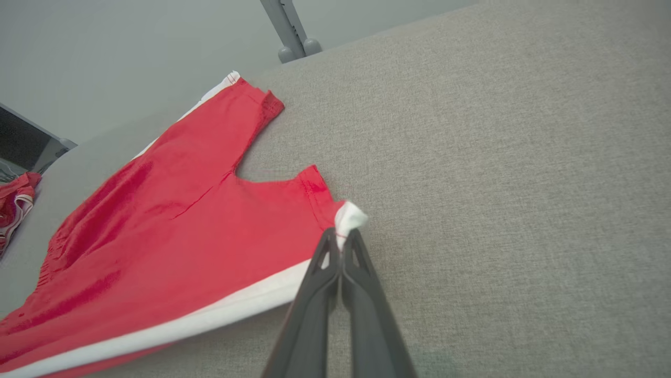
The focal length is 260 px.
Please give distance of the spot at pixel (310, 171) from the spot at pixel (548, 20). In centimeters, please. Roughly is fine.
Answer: 27cm
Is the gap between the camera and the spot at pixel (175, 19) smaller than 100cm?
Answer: yes
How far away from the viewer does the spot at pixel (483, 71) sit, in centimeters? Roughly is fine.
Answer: 23cm
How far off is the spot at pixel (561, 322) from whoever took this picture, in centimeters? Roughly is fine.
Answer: 13cm
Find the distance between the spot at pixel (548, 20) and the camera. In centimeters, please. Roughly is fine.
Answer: 24cm
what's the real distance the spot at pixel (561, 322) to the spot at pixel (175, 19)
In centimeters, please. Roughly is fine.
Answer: 82cm
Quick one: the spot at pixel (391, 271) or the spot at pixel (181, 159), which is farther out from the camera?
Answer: the spot at pixel (181, 159)
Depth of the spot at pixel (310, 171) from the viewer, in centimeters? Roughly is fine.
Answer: 22cm
